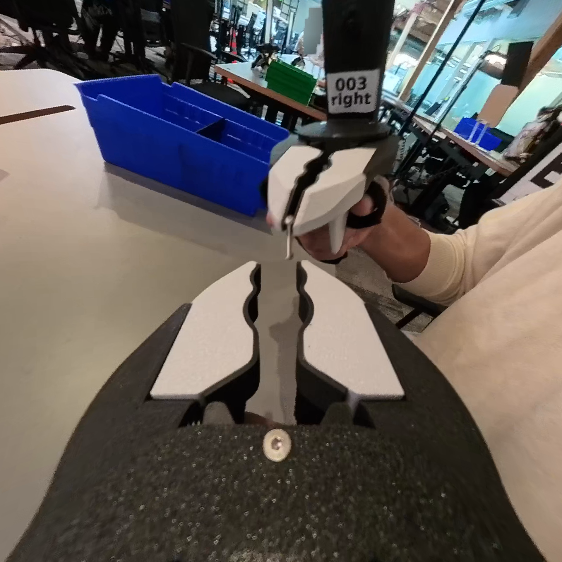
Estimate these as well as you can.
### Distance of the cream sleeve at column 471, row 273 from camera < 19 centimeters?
no

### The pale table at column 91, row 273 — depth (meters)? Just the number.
0.255

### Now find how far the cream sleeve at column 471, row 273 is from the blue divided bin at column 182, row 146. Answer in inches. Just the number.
18.6

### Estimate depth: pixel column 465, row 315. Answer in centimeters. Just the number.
31.2

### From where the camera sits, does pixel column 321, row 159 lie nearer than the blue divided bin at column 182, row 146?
yes

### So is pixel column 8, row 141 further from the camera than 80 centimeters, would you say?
no

